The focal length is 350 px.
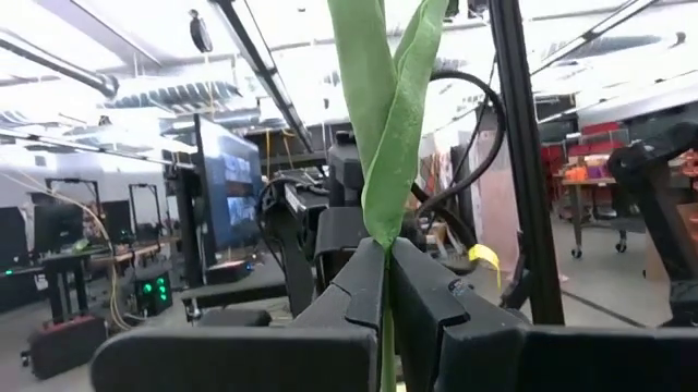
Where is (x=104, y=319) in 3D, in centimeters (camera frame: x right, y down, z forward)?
(-240.5, 116.7, 339.1)

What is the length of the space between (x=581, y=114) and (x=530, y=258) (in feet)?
19.27

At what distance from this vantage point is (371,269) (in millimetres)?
81

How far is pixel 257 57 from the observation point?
274.1cm

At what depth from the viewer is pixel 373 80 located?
0.11 meters

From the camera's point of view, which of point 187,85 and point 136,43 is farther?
point 187,85

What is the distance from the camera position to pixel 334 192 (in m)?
0.26

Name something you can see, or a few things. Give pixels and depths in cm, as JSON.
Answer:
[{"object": "green flower stem", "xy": [384, 142], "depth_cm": 11.0}]

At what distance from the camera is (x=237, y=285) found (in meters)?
1.22

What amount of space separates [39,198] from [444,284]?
5771mm

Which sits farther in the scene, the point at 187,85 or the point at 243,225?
the point at 187,85

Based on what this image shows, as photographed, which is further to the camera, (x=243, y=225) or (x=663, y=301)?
(x=663, y=301)

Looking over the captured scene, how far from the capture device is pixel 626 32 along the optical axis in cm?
430.9

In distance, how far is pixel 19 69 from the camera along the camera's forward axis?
12.686 feet

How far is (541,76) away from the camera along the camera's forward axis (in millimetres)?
4900

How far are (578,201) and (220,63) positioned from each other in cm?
513.8

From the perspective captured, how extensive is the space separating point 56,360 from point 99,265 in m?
1.06

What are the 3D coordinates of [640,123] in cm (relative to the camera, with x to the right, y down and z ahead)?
(404.7, -106.7, 489.4)
